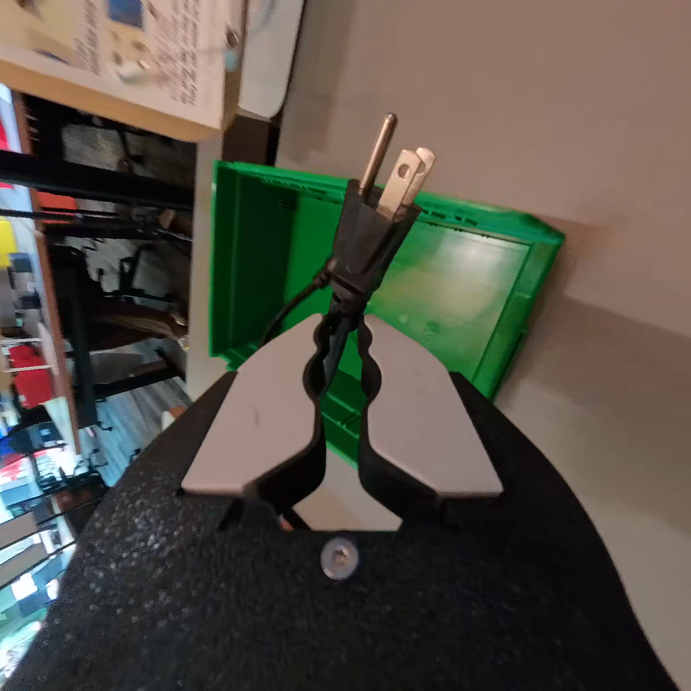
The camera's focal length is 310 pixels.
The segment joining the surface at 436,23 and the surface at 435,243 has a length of 17cm.
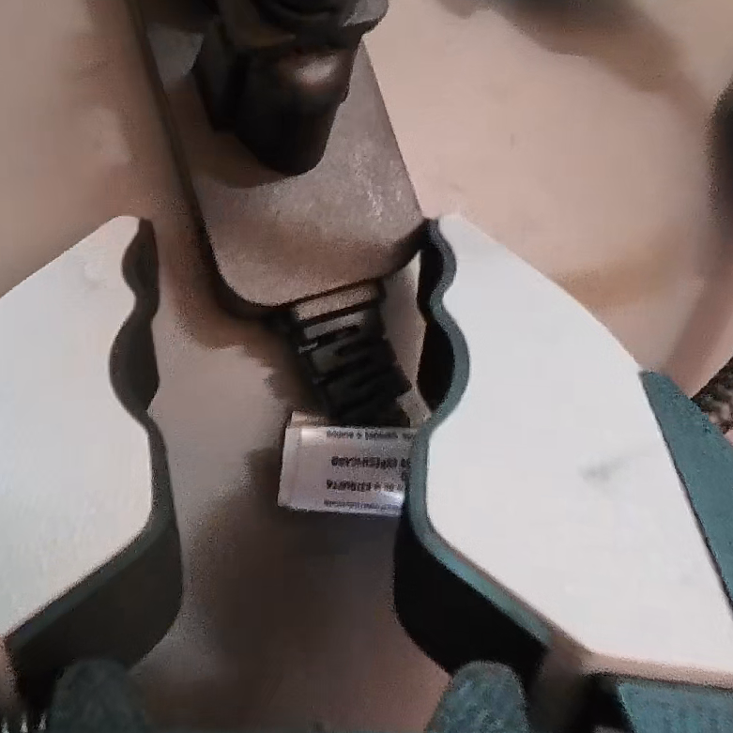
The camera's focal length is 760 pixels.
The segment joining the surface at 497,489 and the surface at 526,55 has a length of 12cm.
